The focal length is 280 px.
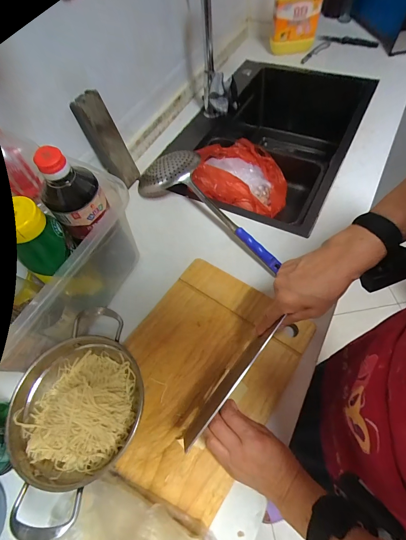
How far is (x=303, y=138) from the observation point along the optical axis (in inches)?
41.01

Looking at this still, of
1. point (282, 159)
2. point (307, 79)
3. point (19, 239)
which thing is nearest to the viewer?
point (19, 239)

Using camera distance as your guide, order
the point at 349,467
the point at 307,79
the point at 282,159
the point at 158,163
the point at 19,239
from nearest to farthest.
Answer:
the point at 19,239
the point at 349,467
the point at 158,163
the point at 282,159
the point at 307,79

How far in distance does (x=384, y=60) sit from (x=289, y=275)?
956 mm

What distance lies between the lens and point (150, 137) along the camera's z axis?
2.513ft

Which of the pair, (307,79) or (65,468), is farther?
(307,79)

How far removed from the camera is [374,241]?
30.6cm

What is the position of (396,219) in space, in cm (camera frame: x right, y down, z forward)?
(21.2, -5.6, 30.2)

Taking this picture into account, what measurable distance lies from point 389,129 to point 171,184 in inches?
23.49

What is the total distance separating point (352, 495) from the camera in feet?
1.046

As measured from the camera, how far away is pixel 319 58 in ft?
3.037

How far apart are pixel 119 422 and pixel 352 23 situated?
1.426m

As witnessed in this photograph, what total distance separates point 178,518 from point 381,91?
3.512 feet

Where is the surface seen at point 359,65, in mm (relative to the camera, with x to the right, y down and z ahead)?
(497, -648, 877)

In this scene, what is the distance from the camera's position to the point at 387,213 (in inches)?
12.10

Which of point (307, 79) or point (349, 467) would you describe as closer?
point (349, 467)

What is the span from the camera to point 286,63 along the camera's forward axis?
100.7 centimetres

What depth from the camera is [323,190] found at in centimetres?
63.4

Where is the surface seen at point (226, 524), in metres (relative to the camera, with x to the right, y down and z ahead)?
(0.031, 0.331, 0.360)

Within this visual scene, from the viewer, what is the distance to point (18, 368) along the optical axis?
1.273 feet

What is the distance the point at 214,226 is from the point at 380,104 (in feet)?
2.041

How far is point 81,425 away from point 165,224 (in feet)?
1.339

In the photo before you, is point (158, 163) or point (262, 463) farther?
point (158, 163)
